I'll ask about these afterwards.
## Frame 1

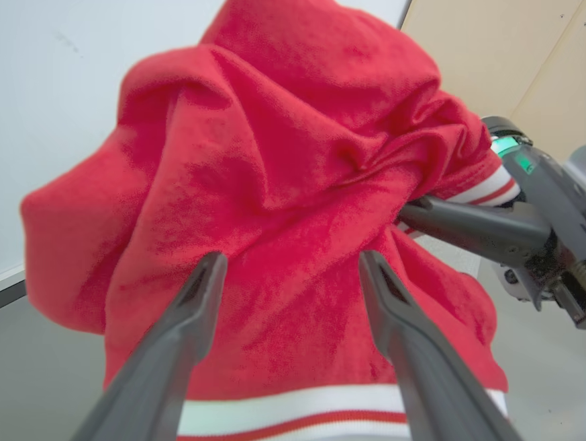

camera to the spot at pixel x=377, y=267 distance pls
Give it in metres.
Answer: roughly 0.098 m
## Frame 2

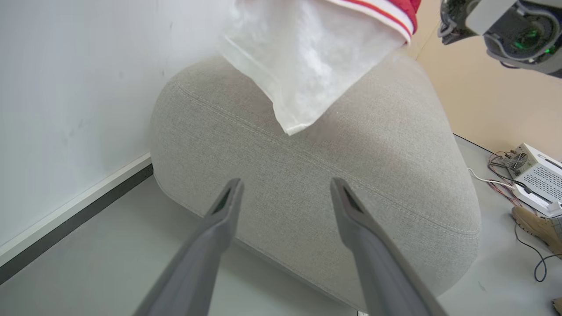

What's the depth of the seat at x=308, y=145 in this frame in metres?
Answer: roughly 0.286 m
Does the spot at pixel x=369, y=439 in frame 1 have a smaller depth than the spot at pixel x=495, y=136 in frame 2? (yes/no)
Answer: yes
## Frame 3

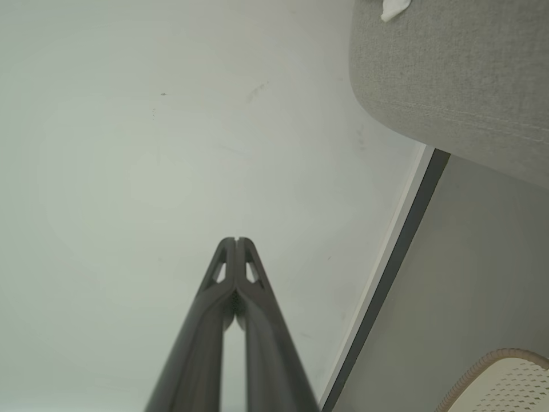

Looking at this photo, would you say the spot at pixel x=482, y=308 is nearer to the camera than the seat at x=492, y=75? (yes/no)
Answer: no
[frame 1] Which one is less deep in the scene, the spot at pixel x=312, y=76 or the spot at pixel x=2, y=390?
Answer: the spot at pixel x=312, y=76
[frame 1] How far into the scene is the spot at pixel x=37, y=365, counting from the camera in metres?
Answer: roughly 0.522 m
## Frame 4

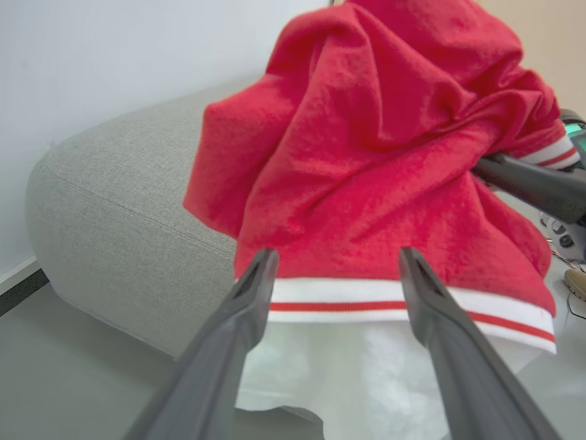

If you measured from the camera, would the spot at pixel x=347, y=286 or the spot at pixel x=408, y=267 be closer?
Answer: the spot at pixel x=408, y=267
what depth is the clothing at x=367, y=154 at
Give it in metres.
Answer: roughly 0.134 m
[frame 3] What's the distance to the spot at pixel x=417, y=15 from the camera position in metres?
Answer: roughly 0.236 m
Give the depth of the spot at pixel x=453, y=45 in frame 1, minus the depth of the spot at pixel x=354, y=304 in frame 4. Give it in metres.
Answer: 1.183 m
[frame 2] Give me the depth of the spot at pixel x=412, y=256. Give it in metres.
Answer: roughly 0.276 m
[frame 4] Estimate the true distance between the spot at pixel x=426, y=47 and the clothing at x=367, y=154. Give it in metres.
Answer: roughly 0.050 m
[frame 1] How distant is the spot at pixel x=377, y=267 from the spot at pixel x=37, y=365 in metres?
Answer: roughly 0.667 m
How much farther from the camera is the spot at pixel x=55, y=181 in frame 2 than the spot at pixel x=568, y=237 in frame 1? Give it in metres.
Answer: 0.203 m
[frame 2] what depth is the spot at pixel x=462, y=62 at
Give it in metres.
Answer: roughly 1.206 m
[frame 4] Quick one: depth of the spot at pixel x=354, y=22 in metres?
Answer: roughly 0.109 m
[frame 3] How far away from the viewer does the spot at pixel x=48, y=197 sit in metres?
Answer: roughly 0.511 m
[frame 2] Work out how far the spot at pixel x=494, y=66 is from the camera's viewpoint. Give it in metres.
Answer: roughly 1.154 m
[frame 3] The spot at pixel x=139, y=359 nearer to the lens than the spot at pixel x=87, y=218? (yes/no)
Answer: no
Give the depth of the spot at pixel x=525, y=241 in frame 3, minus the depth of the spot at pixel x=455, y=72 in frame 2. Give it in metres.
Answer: -0.773 m
